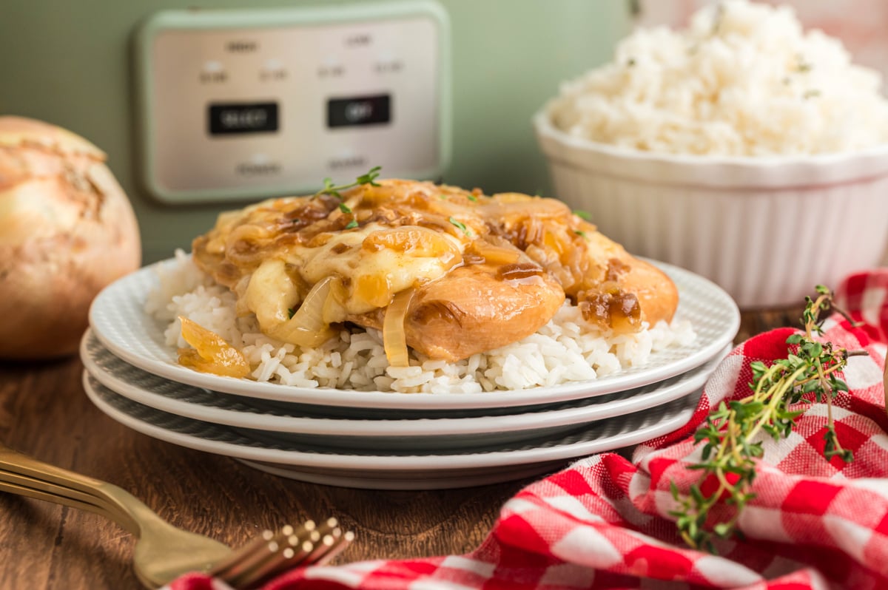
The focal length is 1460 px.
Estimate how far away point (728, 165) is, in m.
0.662
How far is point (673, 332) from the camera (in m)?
0.551
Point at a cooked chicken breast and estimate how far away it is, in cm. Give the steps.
Location: (431, 265)
Opposite edges: (196, 254), (669, 279)
Apparent span = √((669 - 196)² + (279 - 254)²) = 474 px
Physical span ≈ 17.1 cm
Distance = focal length · physical span / apparent span = 1460 · 17.1 / 474 = 52.7 cm
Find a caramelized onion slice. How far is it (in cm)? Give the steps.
Location: (397, 329)
Opposite edges: (394, 365), (401, 291)
Apparent span = √((401 - 394)² + (365 - 291)²) = 74 px
Physical span ≈ 2.5 cm
Distance = focal length · physical span / apparent span = 1460 · 2.5 / 74 = 49.3 cm
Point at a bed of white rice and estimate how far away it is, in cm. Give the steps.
Location: (425, 375)
Opposite edges: (149, 313), (691, 340)
Apparent span = √((691 - 149)² + (340 - 313)²) = 543 px
Physical span ≈ 18.9 cm
Distance = focal length · physical span / apparent span = 1460 · 18.9 / 543 = 50.8 cm
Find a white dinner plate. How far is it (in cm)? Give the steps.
Location: (160, 356)
Opposite edges: (98, 338), (715, 352)
Apparent span = √((715 - 98)² + (352 - 338)²) = 617 px
Physical span ≈ 22.3 cm
Distance = focal length · physical span / apparent span = 1460 · 22.3 / 617 = 52.8 cm
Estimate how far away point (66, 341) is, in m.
0.640
